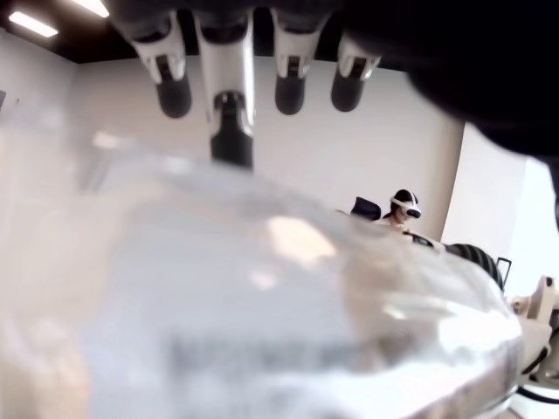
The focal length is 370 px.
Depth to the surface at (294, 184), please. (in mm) I'd say 3778 mm.
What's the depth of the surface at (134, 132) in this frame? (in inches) Estimated at 168.1 in.
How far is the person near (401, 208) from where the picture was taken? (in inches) 101.2 in.
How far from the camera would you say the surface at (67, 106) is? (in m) 4.793 m from the camera.
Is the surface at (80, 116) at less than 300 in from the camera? Yes.
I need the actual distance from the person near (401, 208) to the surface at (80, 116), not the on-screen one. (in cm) 457.2 cm or so.
